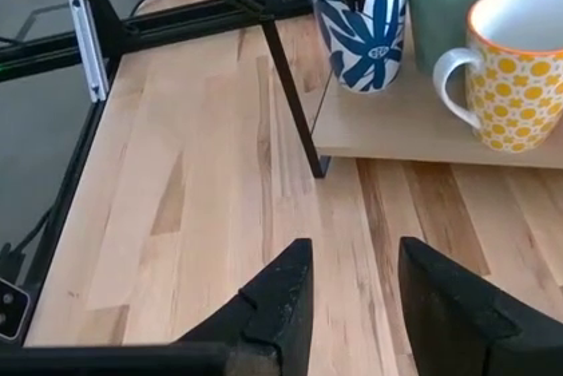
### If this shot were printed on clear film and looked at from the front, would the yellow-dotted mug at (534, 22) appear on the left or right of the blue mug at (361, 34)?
right

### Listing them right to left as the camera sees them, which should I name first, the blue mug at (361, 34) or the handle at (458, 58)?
the handle

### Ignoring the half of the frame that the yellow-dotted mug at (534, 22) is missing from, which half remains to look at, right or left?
right

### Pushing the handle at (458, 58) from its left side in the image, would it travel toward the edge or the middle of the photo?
the edge

